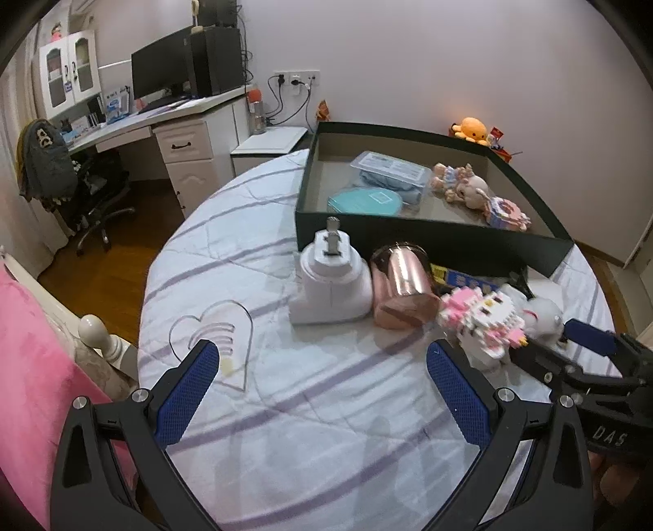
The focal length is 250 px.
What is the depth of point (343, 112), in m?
1.178
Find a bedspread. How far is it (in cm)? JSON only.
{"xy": [327, 426], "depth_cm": 12.1}
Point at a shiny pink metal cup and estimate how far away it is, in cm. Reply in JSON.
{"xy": [407, 301], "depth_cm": 14.5}
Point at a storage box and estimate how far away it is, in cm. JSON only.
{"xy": [456, 237], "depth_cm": 16.8}
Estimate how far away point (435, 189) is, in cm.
29.2
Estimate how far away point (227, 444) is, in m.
0.111
